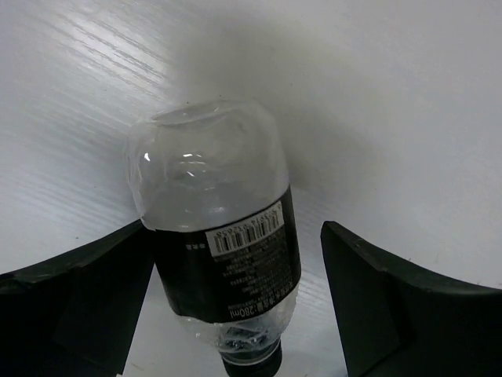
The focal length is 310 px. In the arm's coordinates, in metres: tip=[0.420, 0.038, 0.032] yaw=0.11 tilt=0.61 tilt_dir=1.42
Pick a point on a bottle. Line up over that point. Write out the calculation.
Bottle: at (208, 177)
Where the gripper would land: (238, 225)
Error right in the image ≈ -0.015 m
Error up in the image ≈ 0.031 m
Image right, in the arm's axes = (cos(yaw), sin(yaw)) = (cos(0.11), sin(0.11)) = (0.994, 0.110)
Image up, in the arm's axes = (-sin(yaw), cos(yaw)) = (-0.110, 0.994)
Move = error right × image right + error up × image up = -0.015 × (0.994, 0.110) + 0.031 × (-0.110, 0.994) = (-0.018, 0.029) m
Goal = tip + move = (0.420, 0.038) + (-0.018, 0.029) = (0.402, 0.067) m
Distance to move = √((-0.018)² + 0.029²) = 0.034 m
Lined up before moving (within 0.02 m)? 0.034 ≥ 0.02, so no
